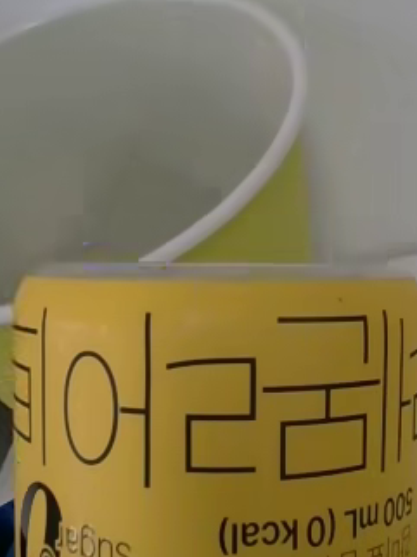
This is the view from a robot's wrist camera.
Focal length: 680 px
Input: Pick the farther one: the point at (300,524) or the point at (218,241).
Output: the point at (218,241)
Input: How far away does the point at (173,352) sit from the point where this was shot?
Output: 3.1 in
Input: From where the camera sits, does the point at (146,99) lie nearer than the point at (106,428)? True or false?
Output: false
